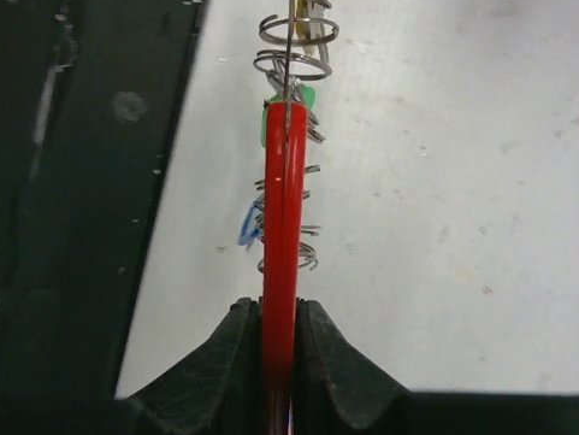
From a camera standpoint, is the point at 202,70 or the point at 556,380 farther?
the point at 556,380

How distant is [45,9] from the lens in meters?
0.256

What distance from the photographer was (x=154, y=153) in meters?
0.275

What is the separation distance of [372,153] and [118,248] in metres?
0.147

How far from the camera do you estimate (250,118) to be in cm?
27.7

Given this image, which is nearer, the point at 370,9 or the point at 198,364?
the point at 198,364

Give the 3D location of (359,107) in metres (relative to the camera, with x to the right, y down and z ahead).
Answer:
(0.037, -0.058, 0.280)

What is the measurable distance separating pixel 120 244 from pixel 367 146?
143 millimetres

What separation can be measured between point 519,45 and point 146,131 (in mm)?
201

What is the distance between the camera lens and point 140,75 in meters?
0.267

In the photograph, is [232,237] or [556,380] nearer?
[232,237]

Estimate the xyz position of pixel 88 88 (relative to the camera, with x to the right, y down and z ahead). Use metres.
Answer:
(-0.101, -0.065, 0.266)

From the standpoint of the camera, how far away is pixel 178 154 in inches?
10.90

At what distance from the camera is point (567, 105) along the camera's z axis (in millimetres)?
289

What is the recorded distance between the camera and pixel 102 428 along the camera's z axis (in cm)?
3.2

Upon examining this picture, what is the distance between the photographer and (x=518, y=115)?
0.942ft

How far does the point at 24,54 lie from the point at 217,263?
0.142 m

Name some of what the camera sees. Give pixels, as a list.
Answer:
- keyring [284, 192]
